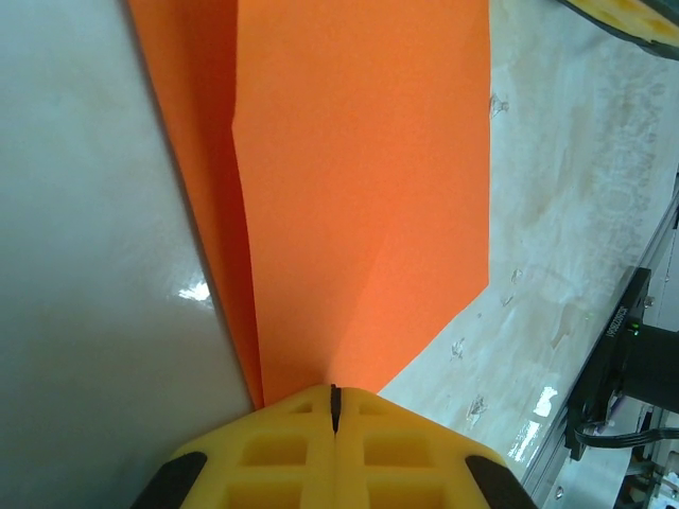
tool-frame up/down offset to the orange paper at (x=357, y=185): 47 mm up
TCP to the orange paper along tool axis: 17 mm
left/right shift for the orange paper: 4 mm right
